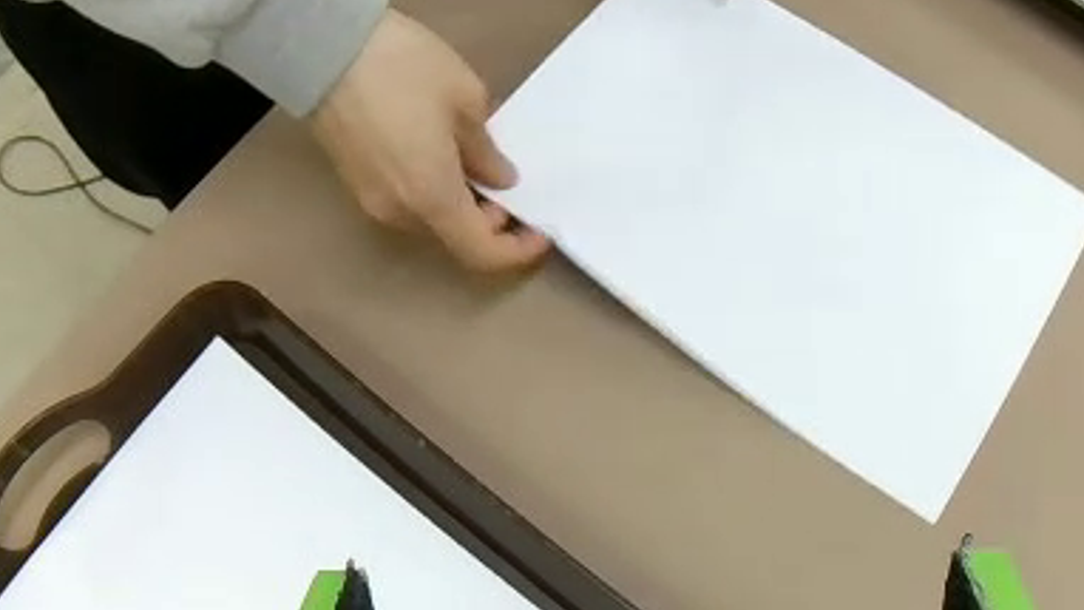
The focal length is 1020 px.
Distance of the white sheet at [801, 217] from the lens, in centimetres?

From the viewpoint of this photo, the white sheet at [801, 217] is 53.4 centimetres away.

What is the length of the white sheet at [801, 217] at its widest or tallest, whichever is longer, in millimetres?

Taking its longest dimension, the white sheet at [801, 217] measures about 307 millimetres.

